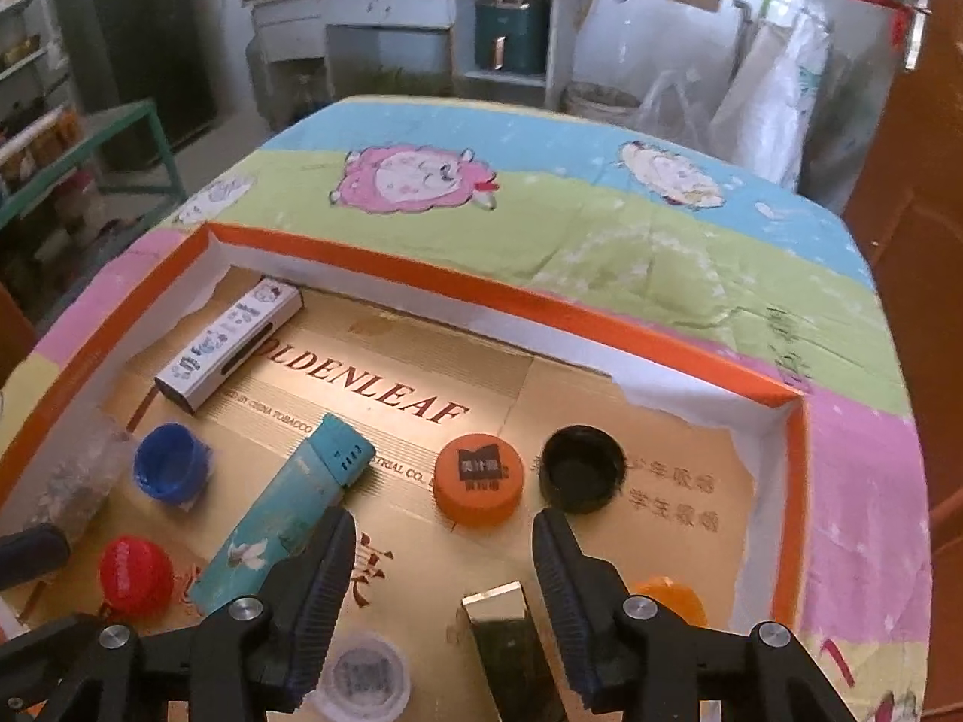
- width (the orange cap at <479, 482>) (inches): 1.1
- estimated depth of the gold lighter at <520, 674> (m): 0.107
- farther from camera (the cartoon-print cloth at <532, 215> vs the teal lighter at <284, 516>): cartoon-print cloth
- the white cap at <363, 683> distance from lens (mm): 120
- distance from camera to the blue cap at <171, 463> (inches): 6.0
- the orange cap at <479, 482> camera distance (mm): 145
